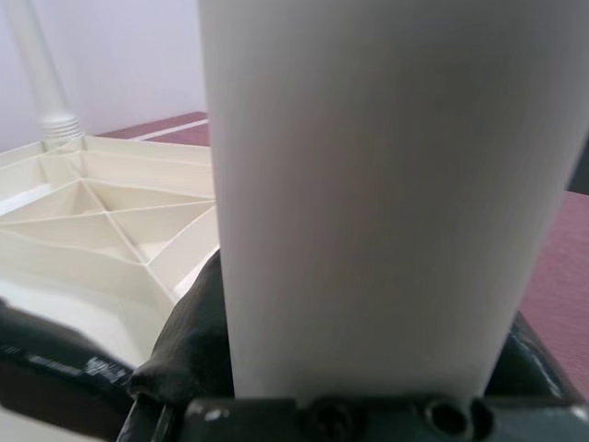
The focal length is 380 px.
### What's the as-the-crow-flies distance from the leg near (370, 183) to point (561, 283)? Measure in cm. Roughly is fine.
As the crow flies, the leg near (370, 183) to point (561, 283) is 27 centimeters.

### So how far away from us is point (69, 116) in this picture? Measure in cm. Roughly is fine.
Point (69, 116) appears at a camera distance of 47 centimeters.

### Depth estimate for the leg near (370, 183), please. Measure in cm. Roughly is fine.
The leg near (370, 183) appears at a camera distance of 5 centimeters.

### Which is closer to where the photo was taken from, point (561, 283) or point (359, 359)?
In the depth comparison of point (561, 283) and point (359, 359), the closer one is point (359, 359).

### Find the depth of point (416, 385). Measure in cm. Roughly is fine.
From where the picture was taken, point (416, 385) is about 6 centimeters away.

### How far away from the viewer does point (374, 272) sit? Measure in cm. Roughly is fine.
The estimated depth of point (374, 272) from the camera is 6 centimeters.

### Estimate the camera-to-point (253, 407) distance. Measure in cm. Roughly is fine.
Seen from the camera, point (253, 407) lies at a depth of 6 centimeters.

